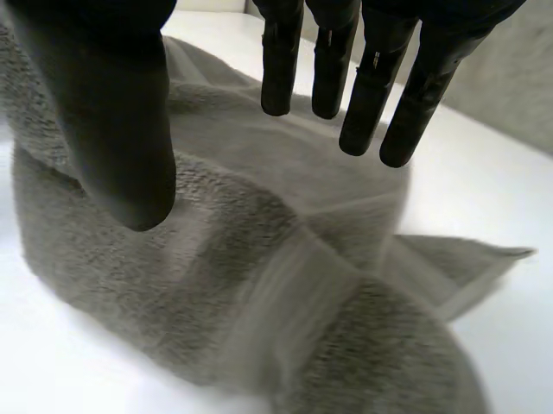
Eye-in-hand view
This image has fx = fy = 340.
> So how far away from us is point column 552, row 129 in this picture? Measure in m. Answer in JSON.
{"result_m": 0.528}
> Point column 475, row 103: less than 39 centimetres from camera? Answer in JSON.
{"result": false}
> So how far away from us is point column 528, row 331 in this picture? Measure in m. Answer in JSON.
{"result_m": 0.258}
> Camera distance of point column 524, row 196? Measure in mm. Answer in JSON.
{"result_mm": 422}
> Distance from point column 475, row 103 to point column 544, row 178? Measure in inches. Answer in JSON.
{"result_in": 7.4}
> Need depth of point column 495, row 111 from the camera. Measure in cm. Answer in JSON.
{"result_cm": 57.6}
